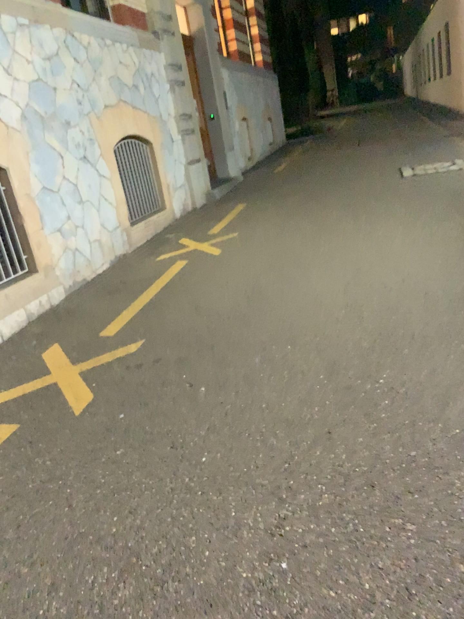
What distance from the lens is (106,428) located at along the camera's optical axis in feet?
9.27

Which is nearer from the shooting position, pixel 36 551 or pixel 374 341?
pixel 36 551

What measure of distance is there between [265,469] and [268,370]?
90 centimetres

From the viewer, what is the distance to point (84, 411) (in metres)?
3.04

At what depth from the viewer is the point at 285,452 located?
2.36 m

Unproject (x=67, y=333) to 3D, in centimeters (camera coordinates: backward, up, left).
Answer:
(-430, -26, 136)

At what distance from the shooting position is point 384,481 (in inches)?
82.0

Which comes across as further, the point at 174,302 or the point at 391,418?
the point at 174,302

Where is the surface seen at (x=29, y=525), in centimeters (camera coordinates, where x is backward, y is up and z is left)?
(-220, -94, 86)

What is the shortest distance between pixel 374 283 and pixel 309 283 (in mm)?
560

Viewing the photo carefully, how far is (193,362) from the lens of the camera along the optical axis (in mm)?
3373

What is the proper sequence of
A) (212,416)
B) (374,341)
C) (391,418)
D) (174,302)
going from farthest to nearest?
(174,302)
(374,341)
(212,416)
(391,418)

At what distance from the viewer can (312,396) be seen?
2.76 m

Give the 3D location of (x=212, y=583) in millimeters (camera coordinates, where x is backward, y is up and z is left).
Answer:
(-1763, -955, 62)

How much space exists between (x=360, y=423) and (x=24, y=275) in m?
3.54

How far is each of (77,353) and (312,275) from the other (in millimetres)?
2084

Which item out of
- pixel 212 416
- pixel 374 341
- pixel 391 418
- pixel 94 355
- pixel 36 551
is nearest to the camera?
pixel 36 551

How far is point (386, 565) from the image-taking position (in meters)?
1.72

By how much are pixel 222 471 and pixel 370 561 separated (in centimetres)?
77

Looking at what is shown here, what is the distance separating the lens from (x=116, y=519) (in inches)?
83.8

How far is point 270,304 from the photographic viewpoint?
13.4 ft

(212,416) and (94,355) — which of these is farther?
(94,355)

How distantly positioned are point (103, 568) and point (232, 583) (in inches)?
19.7
